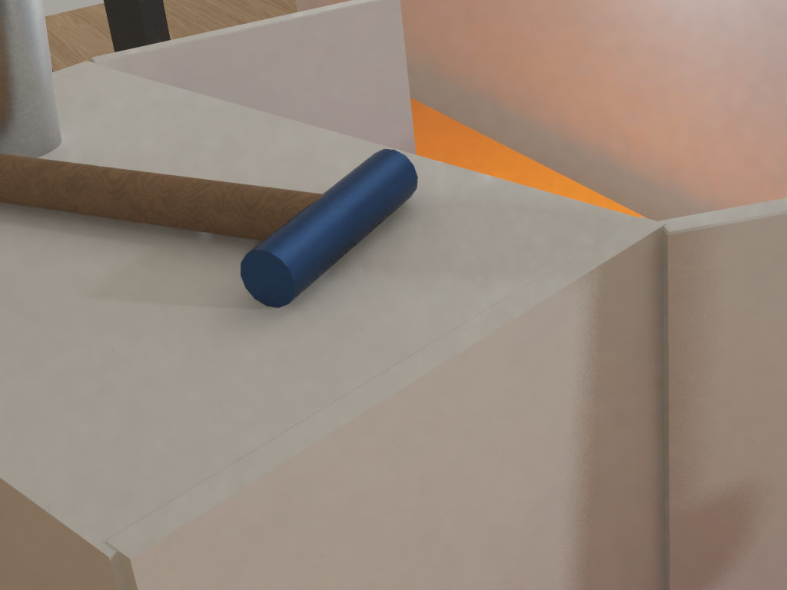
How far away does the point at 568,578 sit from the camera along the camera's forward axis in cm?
59.6

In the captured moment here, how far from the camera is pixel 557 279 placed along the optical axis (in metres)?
0.537

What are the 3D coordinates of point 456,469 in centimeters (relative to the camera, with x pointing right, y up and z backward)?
(2.5, -6.8, -51.2)

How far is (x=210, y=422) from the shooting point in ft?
1.541

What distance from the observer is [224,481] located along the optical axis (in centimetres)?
43.6

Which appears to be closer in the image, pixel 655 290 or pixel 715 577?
pixel 655 290

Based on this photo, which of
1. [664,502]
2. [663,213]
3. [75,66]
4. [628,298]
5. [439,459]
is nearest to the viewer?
[439,459]

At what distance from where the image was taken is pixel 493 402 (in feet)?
1.698

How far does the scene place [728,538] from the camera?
0.651 m

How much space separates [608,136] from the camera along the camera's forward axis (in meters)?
1.337

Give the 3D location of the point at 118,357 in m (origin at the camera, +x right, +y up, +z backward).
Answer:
(-0.110, -0.025, -0.519)

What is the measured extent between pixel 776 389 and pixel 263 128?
31.2 cm

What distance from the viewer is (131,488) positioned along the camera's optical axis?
439 mm

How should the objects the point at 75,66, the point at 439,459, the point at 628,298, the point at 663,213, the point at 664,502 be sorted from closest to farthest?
1. the point at 439,459
2. the point at 628,298
3. the point at 664,502
4. the point at 75,66
5. the point at 663,213

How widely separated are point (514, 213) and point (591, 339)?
3.01 inches

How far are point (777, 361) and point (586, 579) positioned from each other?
13.5 centimetres

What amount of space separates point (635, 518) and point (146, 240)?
10.56 inches

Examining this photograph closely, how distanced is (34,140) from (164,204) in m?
0.155

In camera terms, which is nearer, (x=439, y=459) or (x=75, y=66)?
(x=439, y=459)

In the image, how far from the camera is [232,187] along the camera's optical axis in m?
0.595

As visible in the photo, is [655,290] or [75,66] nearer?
[655,290]

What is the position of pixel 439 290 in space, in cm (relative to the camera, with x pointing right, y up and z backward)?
(1.9, 0.2, -54.0)

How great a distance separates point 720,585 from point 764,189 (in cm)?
56.5
